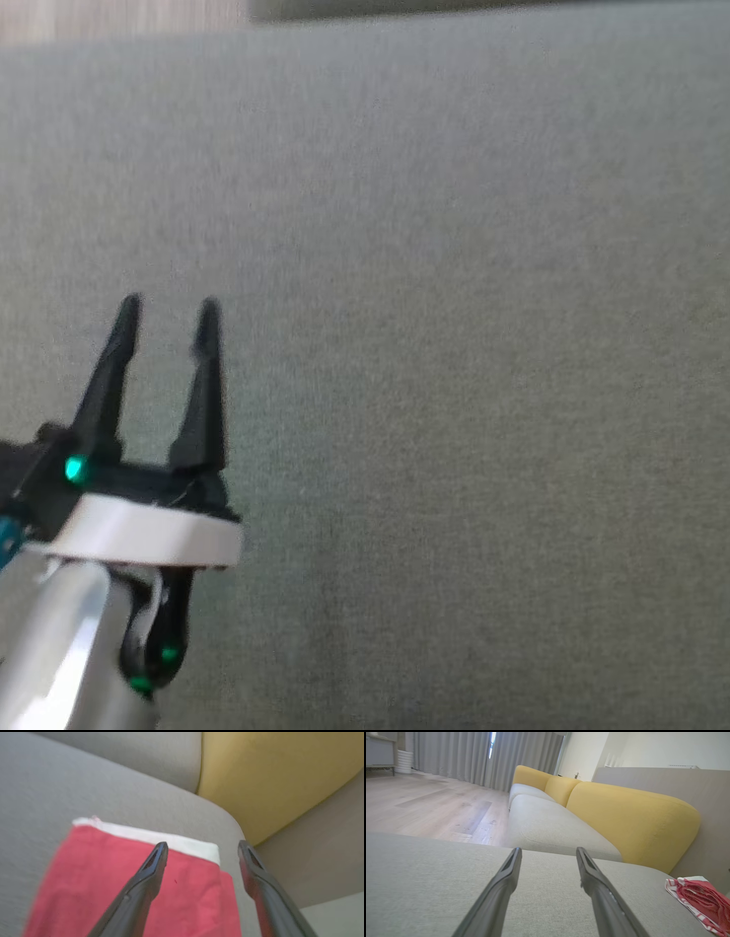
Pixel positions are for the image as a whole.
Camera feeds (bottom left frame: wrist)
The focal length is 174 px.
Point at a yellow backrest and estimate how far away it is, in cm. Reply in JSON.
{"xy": [277, 755], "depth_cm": 37.4}
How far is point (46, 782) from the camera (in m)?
0.208
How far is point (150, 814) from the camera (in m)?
0.264
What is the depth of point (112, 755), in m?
0.408
